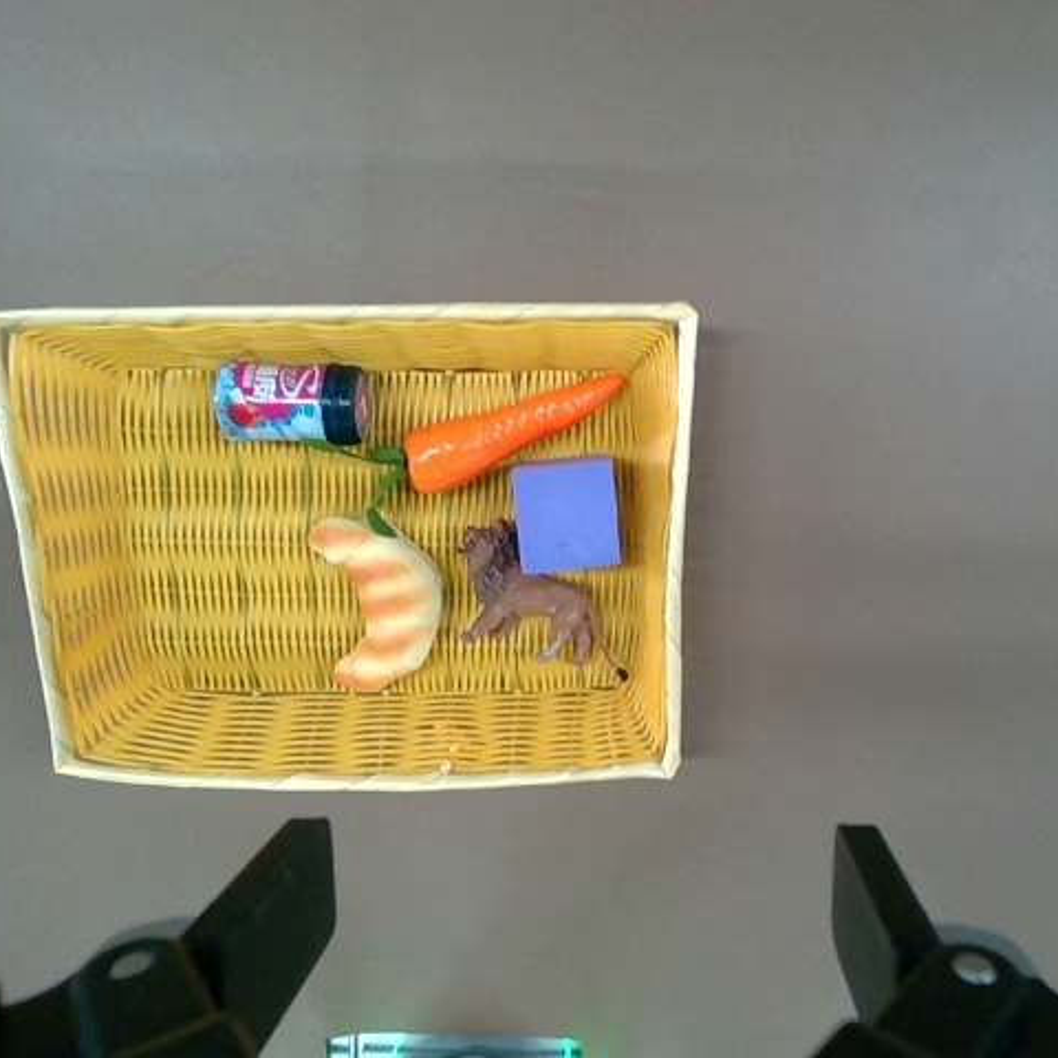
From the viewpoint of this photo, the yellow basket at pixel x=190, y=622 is 56.4 cm away.
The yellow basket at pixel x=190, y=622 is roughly 38.6 cm across.
